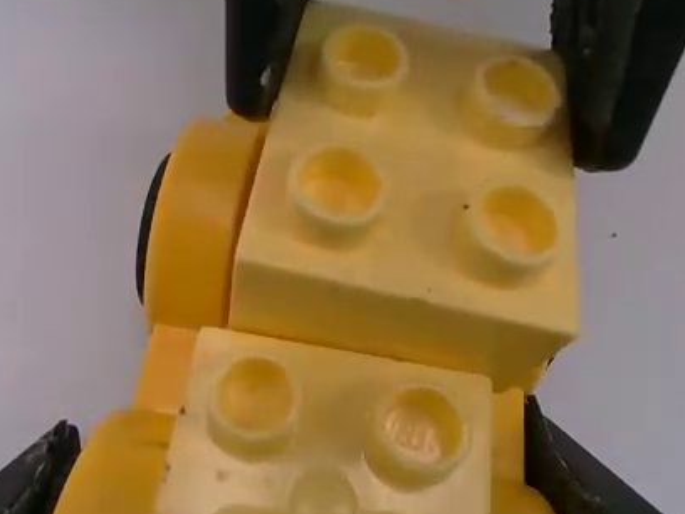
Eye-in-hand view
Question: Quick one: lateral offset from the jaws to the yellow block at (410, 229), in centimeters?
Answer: Roughly 1.3 cm to the right for the yellow block at (410, 229).

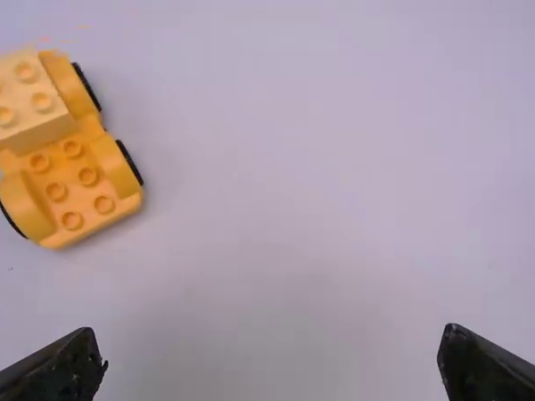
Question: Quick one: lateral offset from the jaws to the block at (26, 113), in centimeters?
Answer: Roughly 10.6 cm to the left for the block at (26, 113).

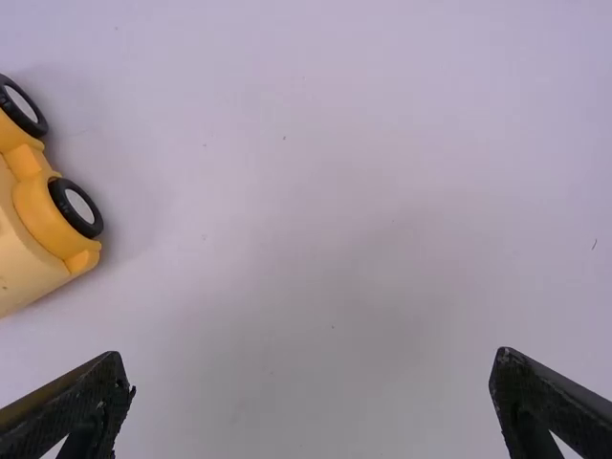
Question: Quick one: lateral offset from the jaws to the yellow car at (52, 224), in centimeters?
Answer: Roughly 9.2 cm to the left for the yellow car at (52, 224).

